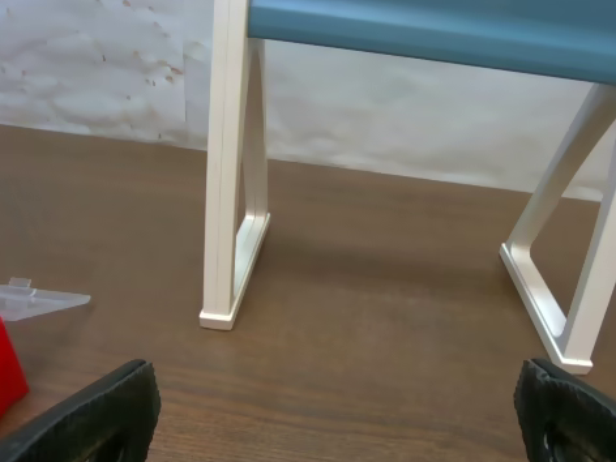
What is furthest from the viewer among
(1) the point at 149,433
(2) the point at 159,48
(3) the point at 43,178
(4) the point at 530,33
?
(2) the point at 159,48

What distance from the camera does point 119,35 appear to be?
566 millimetres

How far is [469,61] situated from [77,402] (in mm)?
288

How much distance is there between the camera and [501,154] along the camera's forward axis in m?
0.58

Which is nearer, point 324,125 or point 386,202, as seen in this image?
point 386,202

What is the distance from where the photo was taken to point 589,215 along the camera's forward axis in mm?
552

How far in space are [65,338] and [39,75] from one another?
1.472 ft

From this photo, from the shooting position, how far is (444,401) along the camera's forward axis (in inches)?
11.49

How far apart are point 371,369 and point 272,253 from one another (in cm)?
16.2

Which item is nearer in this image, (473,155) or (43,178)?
(43,178)

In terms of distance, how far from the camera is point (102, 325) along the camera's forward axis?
0.33m

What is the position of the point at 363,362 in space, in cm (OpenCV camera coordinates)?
(4.2, 9.9, 31.8)

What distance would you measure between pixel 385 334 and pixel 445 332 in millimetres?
53

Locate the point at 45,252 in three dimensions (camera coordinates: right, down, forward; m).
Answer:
(-0.237, 0.020, 0.401)

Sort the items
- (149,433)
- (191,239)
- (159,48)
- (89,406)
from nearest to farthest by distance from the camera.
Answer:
(89,406) < (149,433) < (191,239) < (159,48)

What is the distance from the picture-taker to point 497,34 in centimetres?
26.9

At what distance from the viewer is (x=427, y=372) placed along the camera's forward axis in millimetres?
313

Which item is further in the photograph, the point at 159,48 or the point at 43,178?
the point at 159,48

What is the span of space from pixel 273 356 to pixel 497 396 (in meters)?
0.17

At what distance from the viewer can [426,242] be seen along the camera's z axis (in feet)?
1.53

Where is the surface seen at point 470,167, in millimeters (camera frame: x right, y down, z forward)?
(231, -90, 592)

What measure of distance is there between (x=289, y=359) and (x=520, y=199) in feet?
1.40

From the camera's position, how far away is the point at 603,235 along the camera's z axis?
0.28 m
